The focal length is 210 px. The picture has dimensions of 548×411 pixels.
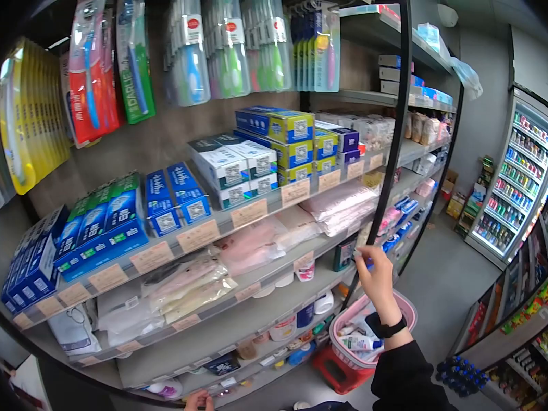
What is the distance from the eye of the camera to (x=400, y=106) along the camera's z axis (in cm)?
36.1

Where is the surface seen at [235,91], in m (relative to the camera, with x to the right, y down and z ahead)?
(-0.055, -0.161, 0.263)

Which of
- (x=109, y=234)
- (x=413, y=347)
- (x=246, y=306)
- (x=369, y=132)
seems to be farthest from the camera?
(x=246, y=306)

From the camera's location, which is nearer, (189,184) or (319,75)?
(189,184)

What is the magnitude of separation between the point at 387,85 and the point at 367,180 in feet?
1.53

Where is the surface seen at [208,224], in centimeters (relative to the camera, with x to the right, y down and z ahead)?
(-8.5, 2.5, 26.3)

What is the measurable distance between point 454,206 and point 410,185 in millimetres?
2457

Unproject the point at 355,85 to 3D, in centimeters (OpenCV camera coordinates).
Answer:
(33.2, -50.7, 73.0)

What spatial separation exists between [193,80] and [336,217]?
1.333 feet

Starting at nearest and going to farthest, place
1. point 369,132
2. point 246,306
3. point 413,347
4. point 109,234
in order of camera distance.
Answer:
point 109,234 < point 413,347 < point 369,132 < point 246,306

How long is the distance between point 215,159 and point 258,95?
0.36 meters

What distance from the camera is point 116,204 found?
26.9cm

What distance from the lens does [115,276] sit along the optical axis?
0.655 ft

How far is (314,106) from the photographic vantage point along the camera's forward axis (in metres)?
0.61

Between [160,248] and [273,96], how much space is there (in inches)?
20.39

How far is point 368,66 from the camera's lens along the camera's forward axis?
2.309 ft

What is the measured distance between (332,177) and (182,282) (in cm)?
31.7

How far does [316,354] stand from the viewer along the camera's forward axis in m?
1.18

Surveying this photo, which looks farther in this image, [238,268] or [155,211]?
[238,268]

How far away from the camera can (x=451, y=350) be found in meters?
0.90

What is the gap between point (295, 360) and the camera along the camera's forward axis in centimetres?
103.1

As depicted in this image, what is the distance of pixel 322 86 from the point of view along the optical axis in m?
0.41

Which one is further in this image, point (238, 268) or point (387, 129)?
point (387, 129)
